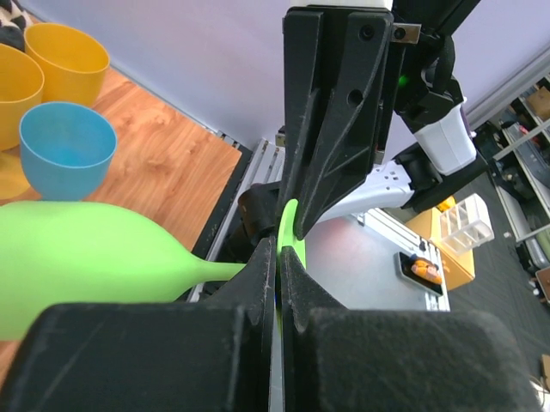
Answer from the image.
### between pixel x=454, y=239 and pixel x=376, y=233 which is further from camera
Answer in a sentence.
I think pixel x=454, y=239.

### Camera-to-pixel x=253, y=139 range? Measure in centimeters. Answer in a sentence.
It's about 78.2 centimetres away.

### Let me know whether pixel x=198, y=357 is farther from the camera than 1.5 centimetres.
yep

### Which is nearest the camera out of pixel x=382, y=28 and pixel x=421, y=93? Answer in a sentence.
Pixel x=382, y=28 is the nearer one.

### How far away does pixel x=67, y=148 sit from the point where this was shot? Measure in centimeters. Answer in a sentence.
Its depth is about 37.0 centimetres.

